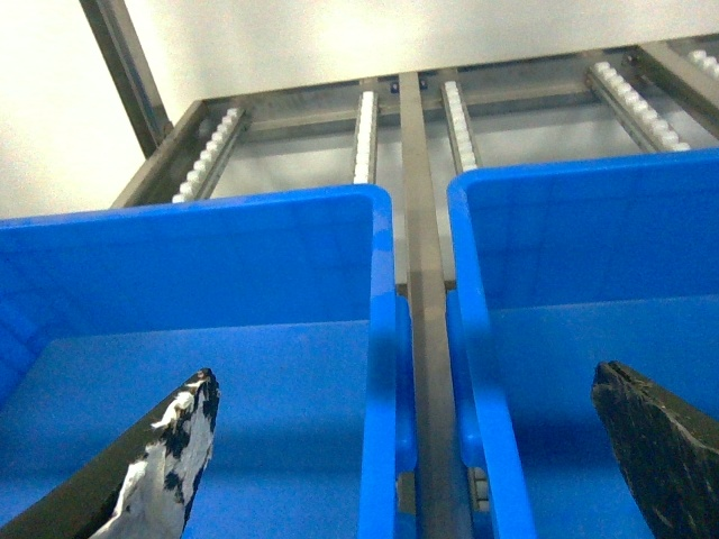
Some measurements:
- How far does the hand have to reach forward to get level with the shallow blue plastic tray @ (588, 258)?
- 281 millimeters
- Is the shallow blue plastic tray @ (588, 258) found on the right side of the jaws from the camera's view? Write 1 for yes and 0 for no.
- 1
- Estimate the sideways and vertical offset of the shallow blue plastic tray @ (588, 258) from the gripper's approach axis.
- right 184 millimeters; down 116 millimeters
